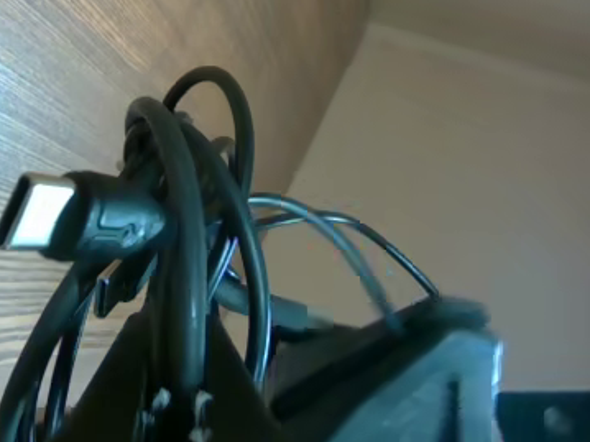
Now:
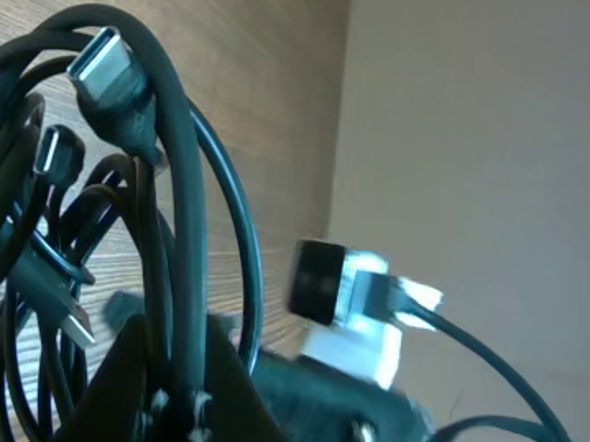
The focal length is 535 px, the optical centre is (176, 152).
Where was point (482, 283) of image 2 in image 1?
hidden
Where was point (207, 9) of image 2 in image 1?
[242, 0]
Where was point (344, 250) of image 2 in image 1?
moved
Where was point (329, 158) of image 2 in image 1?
[285, 185]
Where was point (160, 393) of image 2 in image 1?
on the gripper
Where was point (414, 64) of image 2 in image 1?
[393, 129]
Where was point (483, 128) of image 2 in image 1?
[432, 210]
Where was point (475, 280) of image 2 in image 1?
hidden
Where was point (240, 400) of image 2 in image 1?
on the gripper
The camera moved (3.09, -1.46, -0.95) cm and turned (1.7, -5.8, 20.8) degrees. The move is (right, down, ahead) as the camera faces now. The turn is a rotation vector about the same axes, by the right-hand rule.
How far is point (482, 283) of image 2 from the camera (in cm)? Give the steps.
Same point in image 1: hidden, so can't triangulate
Depth by eye ~ 82.9 cm
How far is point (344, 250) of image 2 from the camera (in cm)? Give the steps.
Same point in image 1: it moved, so can't triangulate
Depth by eye ~ 26.9 cm
